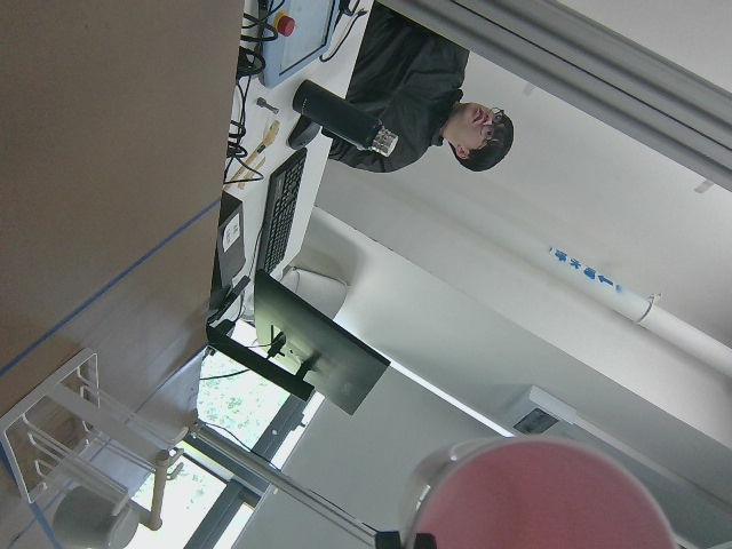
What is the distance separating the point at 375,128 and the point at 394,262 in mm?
1411

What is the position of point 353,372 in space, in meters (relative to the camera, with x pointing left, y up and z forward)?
(0.027, -0.200, 1.126)

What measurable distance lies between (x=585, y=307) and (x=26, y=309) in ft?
7.91

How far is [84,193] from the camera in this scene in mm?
508

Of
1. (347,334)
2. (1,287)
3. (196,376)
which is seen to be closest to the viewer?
(1,287)

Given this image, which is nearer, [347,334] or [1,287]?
[1,287]

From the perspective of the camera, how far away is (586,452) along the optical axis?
21.2cm

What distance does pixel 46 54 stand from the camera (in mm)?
386

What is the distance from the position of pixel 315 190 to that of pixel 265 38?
0.85 m

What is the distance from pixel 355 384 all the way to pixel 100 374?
57.3 cm

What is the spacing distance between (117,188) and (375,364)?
24.13 inches

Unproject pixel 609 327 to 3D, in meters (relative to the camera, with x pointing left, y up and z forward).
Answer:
(-1.127, -0.233, 2.472)

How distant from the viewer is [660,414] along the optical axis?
2.33 metres

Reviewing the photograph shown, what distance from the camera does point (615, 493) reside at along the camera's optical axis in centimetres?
21.7

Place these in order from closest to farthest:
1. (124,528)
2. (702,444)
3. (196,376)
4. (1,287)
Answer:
(1,287) → (124,528) → (196,376) → (702,444)

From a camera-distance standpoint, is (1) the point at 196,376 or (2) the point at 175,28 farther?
(1) the point at 196,376

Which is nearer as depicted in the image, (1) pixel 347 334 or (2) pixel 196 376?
(1) pixel 347 334

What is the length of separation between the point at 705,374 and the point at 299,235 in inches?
79.72

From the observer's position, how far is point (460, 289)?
239.9 centimetres

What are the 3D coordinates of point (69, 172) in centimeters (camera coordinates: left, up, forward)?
(26.5, 9.4, 47.3)

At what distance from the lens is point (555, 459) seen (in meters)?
0.21

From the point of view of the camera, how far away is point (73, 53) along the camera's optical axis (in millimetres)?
408

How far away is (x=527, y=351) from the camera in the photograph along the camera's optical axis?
2.44 m
